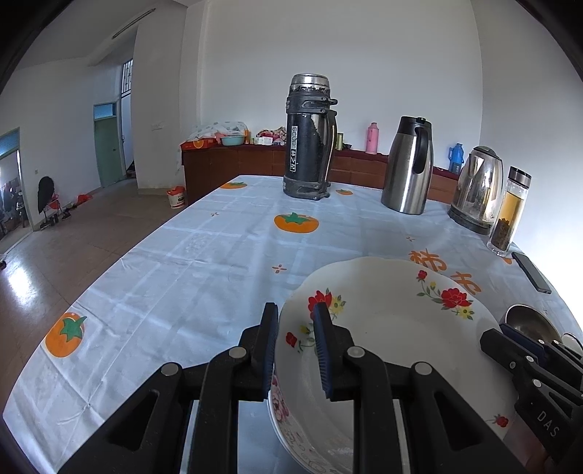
[request] Of the surface at <415, 265> and the table at <182, 255>, which has the smaller depth?
[reply] The surface at <415, 265>
[request] What's the depth of the white flowered plate at <394, 328> in this frame?
[reply] 6.0 inches
[request] Which of the surface at <172, 178> and the surface at <228, 165> is at the front, depth-wise?
[reply] The surface at <228, 165>
[request] How far into the scene is the surface at <231, 205>, counting from the camera?
[reply] 20.4 inches
[request] Depth of the surface at <184, 127> from the viewer?
[reply] 98.6 inches
[request] What's the depth to the surface at <272, 222>?
[reply] 17.3 inches
[request] How far away does the surface at <143, 143> sit from the point where this was shot?
[reply] 108.6 inches
